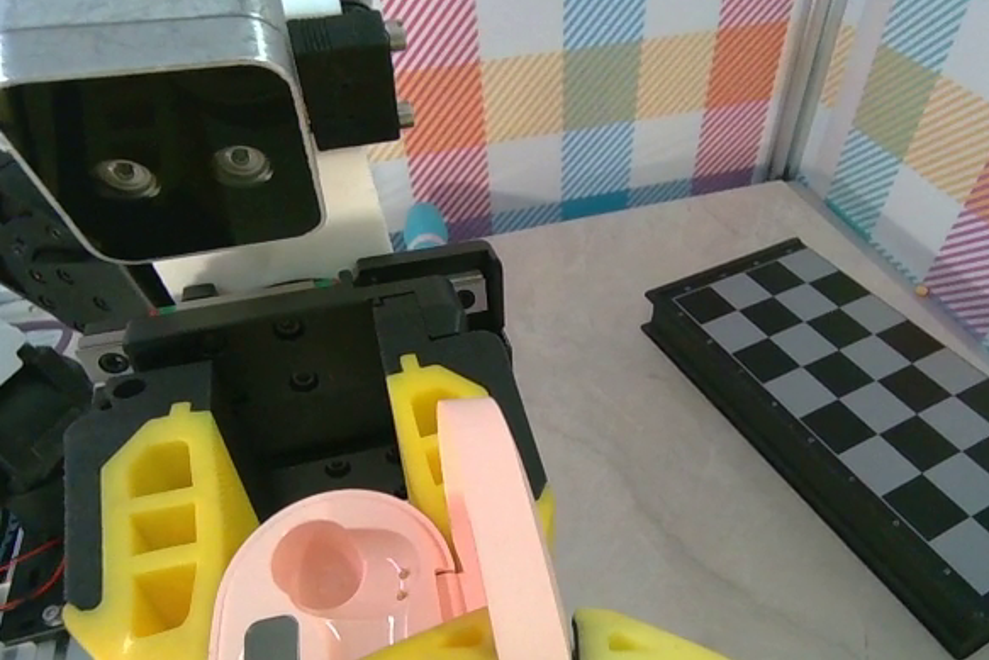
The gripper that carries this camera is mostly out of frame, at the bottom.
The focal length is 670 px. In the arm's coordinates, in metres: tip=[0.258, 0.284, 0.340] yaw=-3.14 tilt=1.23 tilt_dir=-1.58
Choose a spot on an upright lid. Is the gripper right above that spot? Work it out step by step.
Upright lid: pixel (492, 496)
Going straight down, the gripper lands at: (545, 645)
Error right in the picture ≈ -0.007 m
Error up in the picture ≈ 0.009 m
Picture right, in the arm's axes = (cos(yaw), sin(yaw)) = (cos(-3.14), sin(-3.14)) = (-1.000, -0.002)
Picture up, in the arm's axes = (-sin(yaw), cos(yaw)) = (0.002, -1.000)
Move = error right · picture right + error up · picture up = -0.007 · (-1.000, -0.002) + 0.009 · (0.002, -1.000) = (0.007, -0.009) m
Target = tip + move = (0.258, 0.284) + (0.007, -0.009) = (0.265, 0.275) m
Distance to move = √(0.007² + (-0.009)²) = 0.011 m
Lined up (within 0.02 m)? 0.011 < 0.02, so yes
